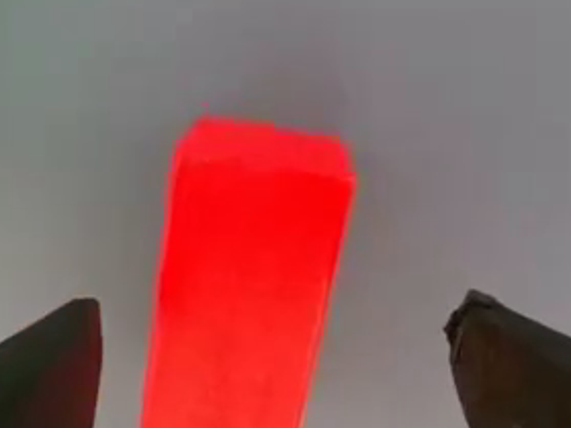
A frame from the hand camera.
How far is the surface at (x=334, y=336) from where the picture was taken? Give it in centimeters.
Roughly 15.7 cm
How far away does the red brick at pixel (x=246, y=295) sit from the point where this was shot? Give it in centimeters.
Roughly 11.9 cm
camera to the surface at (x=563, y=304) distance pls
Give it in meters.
Roughly 0.153 m
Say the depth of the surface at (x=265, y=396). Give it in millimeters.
Roughly 128 mm
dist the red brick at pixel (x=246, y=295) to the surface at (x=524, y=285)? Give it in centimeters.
Roughly 6.8 cm
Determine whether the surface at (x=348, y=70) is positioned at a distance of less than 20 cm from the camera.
Yes
